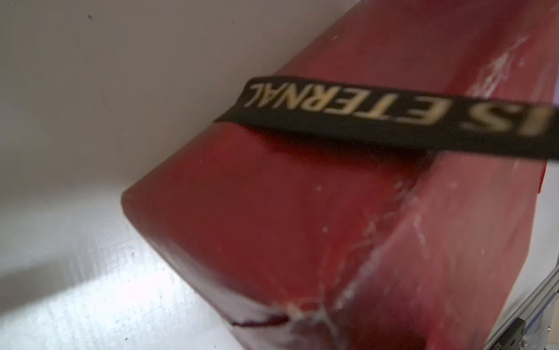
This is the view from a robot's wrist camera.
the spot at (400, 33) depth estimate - 12.6 cm.
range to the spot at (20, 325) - 10.2 cm.
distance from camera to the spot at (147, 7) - 10.7 cm.
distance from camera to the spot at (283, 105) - 10.5 cm.
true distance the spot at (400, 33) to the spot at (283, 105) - 5.9 cm.
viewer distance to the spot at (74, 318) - 11.2 cm.
